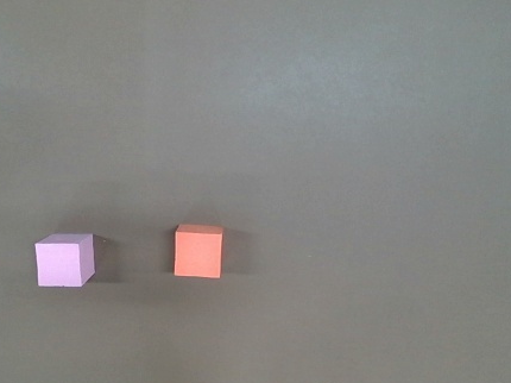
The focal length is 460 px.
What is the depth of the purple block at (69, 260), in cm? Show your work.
Real size ~ 7.5 cm
Edge pixels: (37, 260), (93, 260)
Size in pixels = 93 - 37 = 56 px
Depth = focal length * real size / size in pixels = 460 * 7.5 / 56 = 61.6 cm
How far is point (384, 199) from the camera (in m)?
0.644
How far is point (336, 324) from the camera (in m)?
0.684
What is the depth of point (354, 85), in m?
0.615
